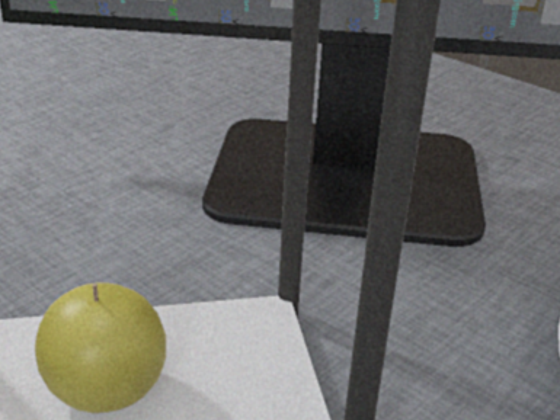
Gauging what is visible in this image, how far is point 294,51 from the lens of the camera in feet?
1.447

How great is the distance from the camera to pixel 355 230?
0.621m

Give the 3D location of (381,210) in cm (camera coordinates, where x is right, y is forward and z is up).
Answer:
(3.9, 31.7, 0.0)

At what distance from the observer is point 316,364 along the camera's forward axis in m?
0.508

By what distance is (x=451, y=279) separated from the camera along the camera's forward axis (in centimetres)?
58.7

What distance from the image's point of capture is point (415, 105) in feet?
0.962

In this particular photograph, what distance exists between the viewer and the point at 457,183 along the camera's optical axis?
68.0 cm

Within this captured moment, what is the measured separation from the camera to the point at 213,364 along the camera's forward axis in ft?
1.571

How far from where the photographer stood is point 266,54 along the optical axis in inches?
36.45

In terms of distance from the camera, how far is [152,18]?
634 millimetres
